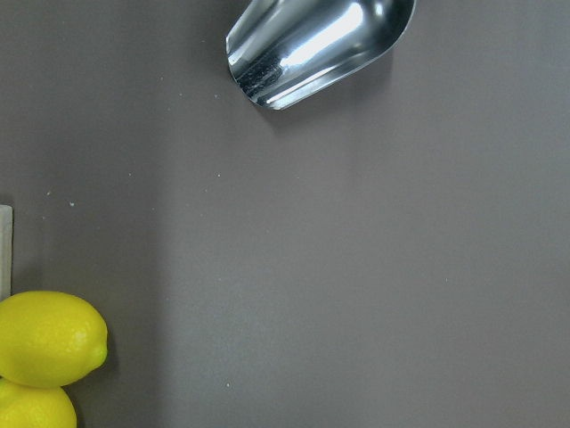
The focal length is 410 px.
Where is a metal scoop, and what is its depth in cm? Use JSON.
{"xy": [289, 48], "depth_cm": 31.0}
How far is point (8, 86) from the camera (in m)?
0.317
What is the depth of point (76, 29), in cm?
31.7
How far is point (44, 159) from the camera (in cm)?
32.5
